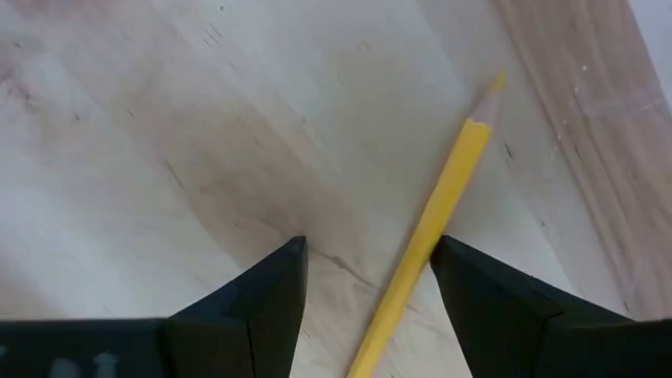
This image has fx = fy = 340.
By my estimate, the spot at pixel (x=93, y=28) is 7.9 cm from the camera.
From the lens, the spot at pixel (x=653, y=274) is about 9.7 cm away.
By my estimate, the spot at pixel (x=476, y=363) is 8.2 cm from the camera.
The 3D distance between the spot at pixel (x=210, y=205) and the spot at pixel (x=280, y=107) comes to 3.1 cm.
